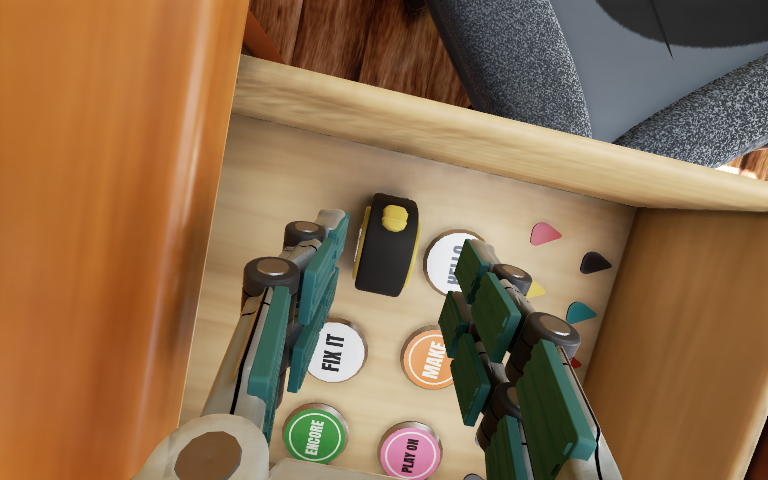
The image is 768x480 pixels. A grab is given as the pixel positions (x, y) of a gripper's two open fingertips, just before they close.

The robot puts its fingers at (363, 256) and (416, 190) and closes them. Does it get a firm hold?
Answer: No

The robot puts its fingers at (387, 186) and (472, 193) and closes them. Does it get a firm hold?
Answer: No

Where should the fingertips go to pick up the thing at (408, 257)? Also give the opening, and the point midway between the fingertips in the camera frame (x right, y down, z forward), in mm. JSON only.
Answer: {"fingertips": [[343, 233], [427, 252]], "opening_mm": 61, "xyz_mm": [1, 2, 242]}

